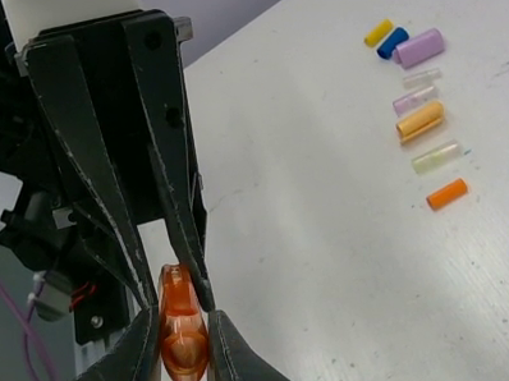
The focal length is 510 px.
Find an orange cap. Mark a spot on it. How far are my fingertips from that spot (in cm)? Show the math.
Where the fingertips would meet: pixel (184, 295), depth ≈ 14.9 cm
Orange cap: pixel (450, 193), depth ≈ 40.7 cm
Forward = object depth - fingertip depth = 40.7 - 14.9 = 25.8 cm
Right of the fingertips ≈ 21.4 cm
Down from the fingertips ≈ -5.1 cm
Distance = √(forward² + right² + down²) = √(25.8² + 21.4² + (-5.1)²) = 33.9 cm
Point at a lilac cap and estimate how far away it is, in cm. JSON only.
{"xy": [425, 46], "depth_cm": 48.0}
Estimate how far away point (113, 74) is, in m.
0.213
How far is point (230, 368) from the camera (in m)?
0.094
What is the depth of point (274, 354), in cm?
43.4
